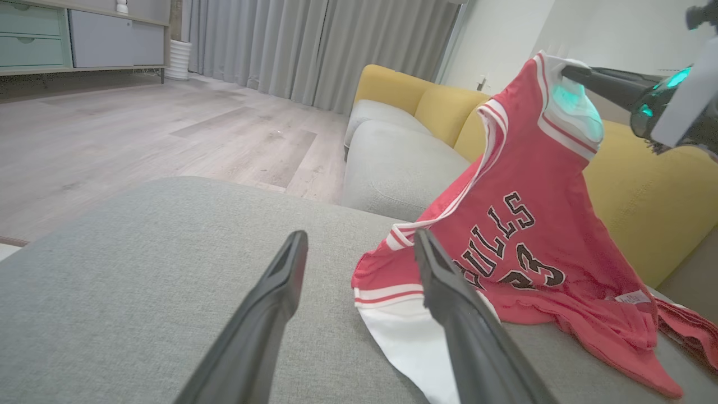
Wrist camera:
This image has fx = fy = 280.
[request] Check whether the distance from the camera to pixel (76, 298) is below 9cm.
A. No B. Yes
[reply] A. No
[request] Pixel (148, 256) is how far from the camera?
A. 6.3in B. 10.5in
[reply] B. 10.5in
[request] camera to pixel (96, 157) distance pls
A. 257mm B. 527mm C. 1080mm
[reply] C. 1080mm
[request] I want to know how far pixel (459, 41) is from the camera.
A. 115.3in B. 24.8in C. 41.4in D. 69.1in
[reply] A. 115.3in
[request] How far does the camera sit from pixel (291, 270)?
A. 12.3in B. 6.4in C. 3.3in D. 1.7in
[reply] C. 3.3in
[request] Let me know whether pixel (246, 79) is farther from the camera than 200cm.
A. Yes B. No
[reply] A. Yes
